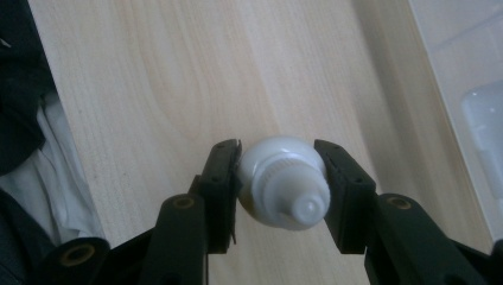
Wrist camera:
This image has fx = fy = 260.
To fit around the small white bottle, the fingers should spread 2.8 centimetres.
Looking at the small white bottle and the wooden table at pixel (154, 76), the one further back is the wooden table.
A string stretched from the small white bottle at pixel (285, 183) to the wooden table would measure 10.6 centimetres.
